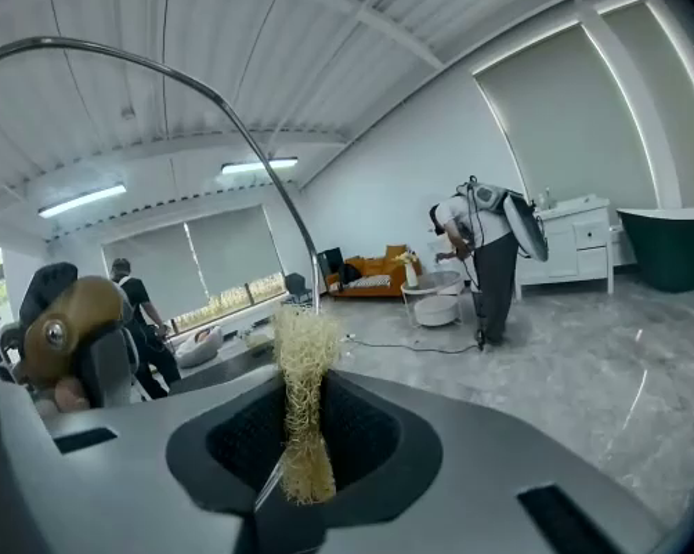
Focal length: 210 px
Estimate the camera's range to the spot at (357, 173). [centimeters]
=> roughly 346.4 centimeters
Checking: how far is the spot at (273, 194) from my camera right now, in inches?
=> roughly 170.2 inches
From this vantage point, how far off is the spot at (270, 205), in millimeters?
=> roughly 4302 millimeters
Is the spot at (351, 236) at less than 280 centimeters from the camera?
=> no
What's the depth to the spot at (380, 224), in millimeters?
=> roughly 3497 millimeters
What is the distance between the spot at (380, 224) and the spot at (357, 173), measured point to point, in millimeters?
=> roughly 998 millimeters
